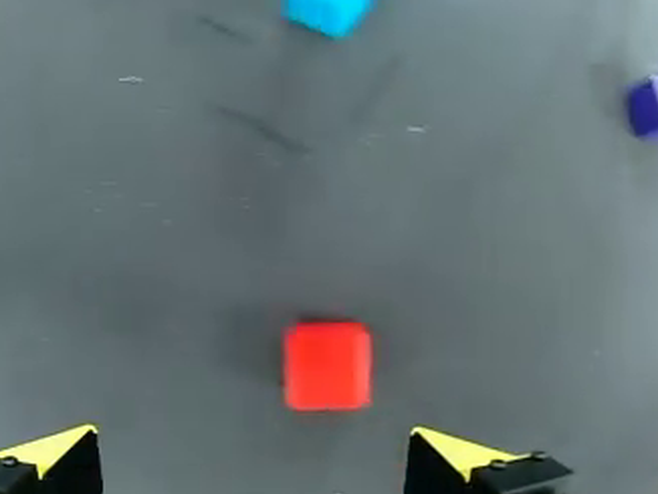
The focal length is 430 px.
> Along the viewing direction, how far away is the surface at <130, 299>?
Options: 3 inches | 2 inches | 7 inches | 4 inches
7 inches
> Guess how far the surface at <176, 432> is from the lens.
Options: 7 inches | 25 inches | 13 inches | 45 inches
7 inches
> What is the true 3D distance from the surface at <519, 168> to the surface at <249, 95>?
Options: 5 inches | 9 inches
5 inches
